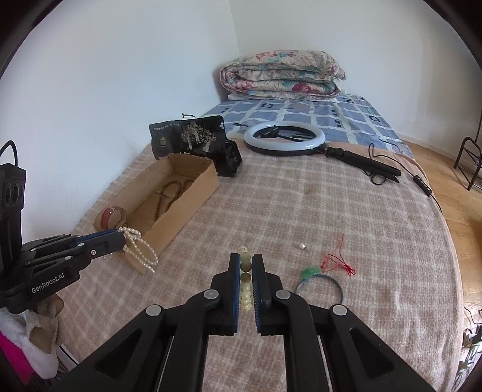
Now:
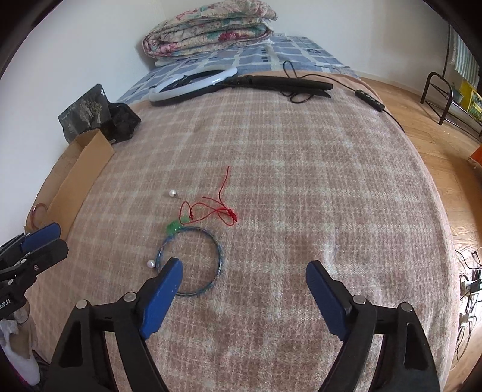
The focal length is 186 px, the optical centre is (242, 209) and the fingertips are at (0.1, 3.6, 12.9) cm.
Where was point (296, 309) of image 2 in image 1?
[380, 329]
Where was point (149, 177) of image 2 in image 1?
[274, 226]
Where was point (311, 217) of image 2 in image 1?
[390, 275]
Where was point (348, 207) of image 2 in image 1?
[408, 270]
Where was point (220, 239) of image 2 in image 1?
[341, 285]
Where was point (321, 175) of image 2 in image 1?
[395, 249]
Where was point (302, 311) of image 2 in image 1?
[382, 330]
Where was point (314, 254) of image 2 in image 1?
[391, 297]
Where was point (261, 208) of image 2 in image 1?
[364, 267]
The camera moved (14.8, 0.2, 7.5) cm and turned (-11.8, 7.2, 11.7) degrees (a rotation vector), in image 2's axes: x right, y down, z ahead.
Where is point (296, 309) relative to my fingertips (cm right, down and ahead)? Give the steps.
Same point in image 1: (380, 329)
Lens distortion: too large to triangulate
Estimated depth ≈ 13.8 cm
Right of the camera ≈ 4.7 cm
Down from the camera ≈ 8.6 cm
From the fingertips = (right, down, depth) - fingertips = (4.7, 8.6, 13.8) - (0.1, 3.6, 12.9) = (4.6, 5.0, 0.9) cm
Is that point where the fingertips would close? no
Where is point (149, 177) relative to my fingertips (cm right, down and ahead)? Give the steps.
Same point in image 1: (274, 226)
Lens distortion: too large to triangulate
Estimated depth ≈ 24.2 cm
Right of the camera ≈ -13.4 cm
Down from the camera ≈ -4.6 cm
From the fingertips = (right, down, depth) - fingertips = (-13.4, -4.6, 24.2) - (0.1, 3.6, 12.9) = (-13.5, -8.2, 11.3) cm
Is that point where the fingertips would close? no
